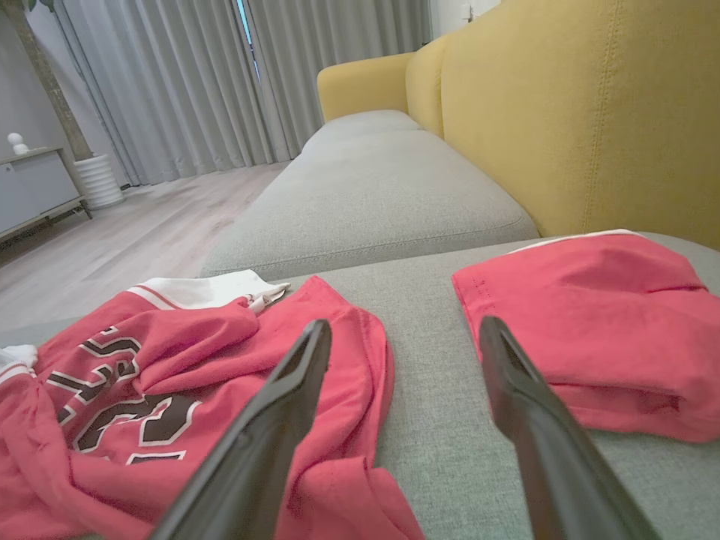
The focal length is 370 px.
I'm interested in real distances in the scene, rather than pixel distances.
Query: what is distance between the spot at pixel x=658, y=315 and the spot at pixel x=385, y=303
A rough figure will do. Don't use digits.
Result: twenty centimetres
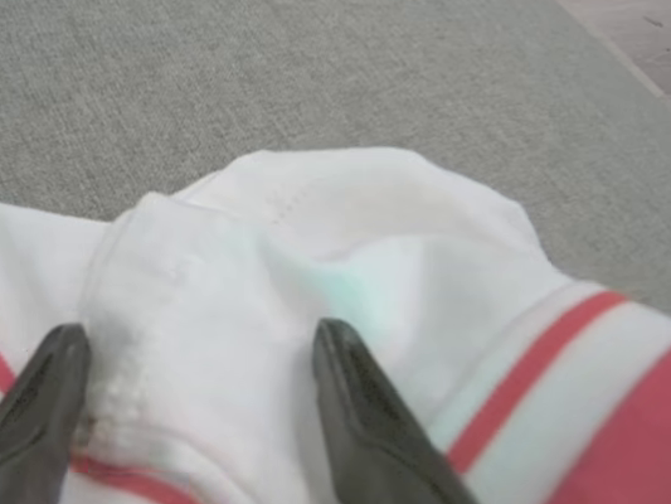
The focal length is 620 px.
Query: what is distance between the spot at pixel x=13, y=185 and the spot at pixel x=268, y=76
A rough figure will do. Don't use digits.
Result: eight centimetres
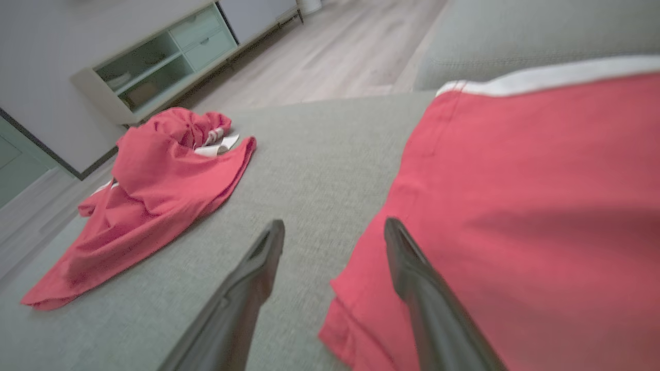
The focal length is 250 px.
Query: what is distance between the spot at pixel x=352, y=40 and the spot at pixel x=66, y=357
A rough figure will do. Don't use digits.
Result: one hundred ninety-one centimetres
